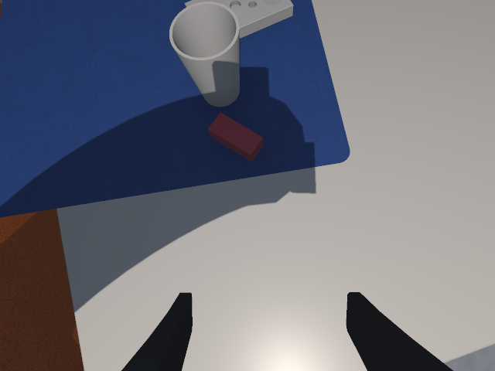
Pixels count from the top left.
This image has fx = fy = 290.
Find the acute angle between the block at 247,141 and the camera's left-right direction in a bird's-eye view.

Approximately 34 deg

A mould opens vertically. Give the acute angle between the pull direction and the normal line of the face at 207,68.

Approximately 84 deg

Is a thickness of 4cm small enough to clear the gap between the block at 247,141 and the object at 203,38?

No

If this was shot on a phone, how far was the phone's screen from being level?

Approximately 16 deg

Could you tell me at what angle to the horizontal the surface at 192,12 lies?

Approximately 83 deg

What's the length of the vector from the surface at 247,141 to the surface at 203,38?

Approximately 12cm

